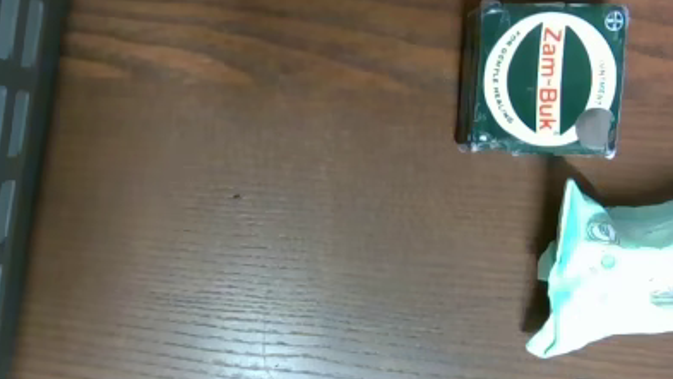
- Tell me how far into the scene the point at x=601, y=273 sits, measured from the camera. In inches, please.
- Approximately 9.4 inches.
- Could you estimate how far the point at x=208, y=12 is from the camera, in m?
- Around 0.263 meters.
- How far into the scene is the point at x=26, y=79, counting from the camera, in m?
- Approximately 0.231 meters.
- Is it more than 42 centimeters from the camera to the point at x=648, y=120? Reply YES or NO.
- NO
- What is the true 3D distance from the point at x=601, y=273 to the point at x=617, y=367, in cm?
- Close to 6.9 centimeters.
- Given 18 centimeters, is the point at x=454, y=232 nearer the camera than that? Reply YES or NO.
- NO
